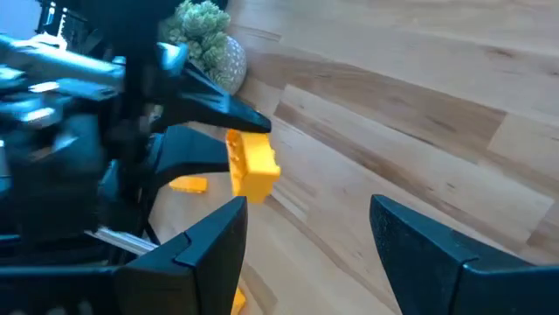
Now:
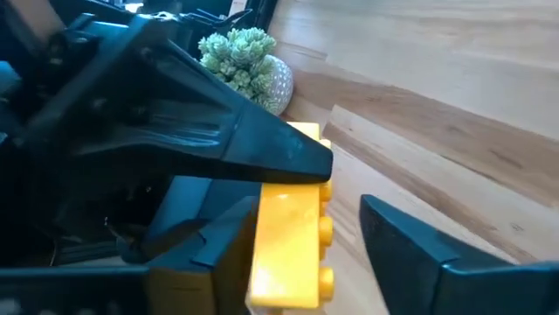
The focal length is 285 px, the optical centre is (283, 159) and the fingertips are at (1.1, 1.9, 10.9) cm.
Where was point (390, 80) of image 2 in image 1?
[340, 58]
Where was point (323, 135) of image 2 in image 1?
[275, 114]
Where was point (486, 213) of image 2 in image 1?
[423, 176]
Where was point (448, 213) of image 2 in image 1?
[390, 179]
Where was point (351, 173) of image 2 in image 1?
[303, 150]
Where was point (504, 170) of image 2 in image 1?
[440, 134]
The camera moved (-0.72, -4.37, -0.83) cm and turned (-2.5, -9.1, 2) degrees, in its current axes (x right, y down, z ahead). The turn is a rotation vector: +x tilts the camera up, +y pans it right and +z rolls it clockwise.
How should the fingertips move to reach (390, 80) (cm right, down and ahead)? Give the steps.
In image 1: (340, 58)
Lens distortion: small
Without the rotation = (340, 58) rotated by (2.5, 9.1, -2) degrees = (386, 36)
Disparity in y = 36 − 80 = -44 px
Pixels from centre = 36 − 159 = -123 px
Depth = (focal length × move down − pixels from centre × move ahead) / disparity = (285 × (-4.37) − (-123) × (-0.83)) / (-44) = (-1245.45 − 102.09) / (-44) = -1347.54 / (-44) = 30.6 cm
Right of the camera = (x − centre x) × depth / focal length = (390 − 283) × 30.6 / 285 = 11.5 cm
Down from the camera = (y − centre y) × depth / focal length = (80 − 159) × 30.6 / 285 = -8.5 cm
From the fingertips = (right, down, depth) − fingertips = (11.5, -8.5, 30.6) − (1.1, 1.9, 10.9) = (10.4, -10.4, 19.7) cm
Between the fingers? no
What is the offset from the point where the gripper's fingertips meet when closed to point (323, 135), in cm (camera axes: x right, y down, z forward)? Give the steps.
In image 1: (275, 114)
Lens distortion: small
Without the rotation = (275, 114) rotated by (2.5, 9.1, -2) degrees = (319, 100)
Disparity in y = 100 − 135 = -35 px
Pixels from centre = 100 − 159 = -59 px
Depth = (focal length × move down − pixels from centre × move ahead) / disparity = (285 × (-4.37) − (-59) × (-0.83)) / (-35) = (-1245.45 − 48.97) / (-35) = -1294.42 / (-35) = 37.0 cm
Right of the camera = (x − centre x) × depth / focal length = (323 − 283) × 37.0 / 285 = 5.2 cm
Down from the camera = (y − centre y) × depth / focal length = (135 − 159) × 37.0 / 285 = -3.1 cm
From the fingertips = (right, down, depth) − fingertips = (5.2, -3.1, 37.0) − (1.1, 1.9, 10.9) = (4.1, -5.0, 26.1) cm
Between the fingers? no
